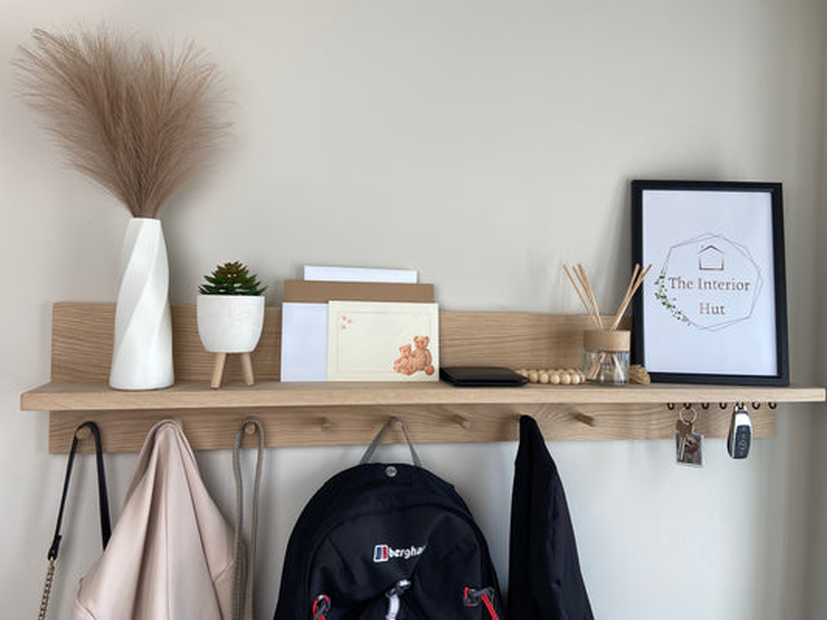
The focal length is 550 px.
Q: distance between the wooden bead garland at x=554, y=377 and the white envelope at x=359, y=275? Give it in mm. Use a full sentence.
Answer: The distance of the wooden bead garland at x=554, y=377 from the white envelope at x=359, y=275 is about 352 millimetres.
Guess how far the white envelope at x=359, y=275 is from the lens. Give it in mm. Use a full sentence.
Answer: The distance from the camera to the white envelope at x=359, y=275 is 897 millimetres.
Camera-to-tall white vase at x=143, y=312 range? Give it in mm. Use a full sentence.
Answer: Looking through the camera, the tall white vase at x=143, y=312 is about 756 millimetres away.
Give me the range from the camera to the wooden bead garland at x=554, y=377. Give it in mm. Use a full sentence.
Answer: The camera sees the wooden bead garland at x=554, y=377 at a depth of 876 millimetres.
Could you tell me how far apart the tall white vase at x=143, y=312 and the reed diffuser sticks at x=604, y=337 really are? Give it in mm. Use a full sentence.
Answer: The tall white vase at x=143, y=312 and the reed diffuser sticks at x=604, y=337 are 679 millimetres apart.
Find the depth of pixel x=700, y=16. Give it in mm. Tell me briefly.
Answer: The range from the camera to pixel x=700, y=16 is 1004 millimetres.
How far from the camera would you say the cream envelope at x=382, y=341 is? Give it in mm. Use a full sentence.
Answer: The scene depth at the cream envelope at x=382, y=341 is 878 millimetres.
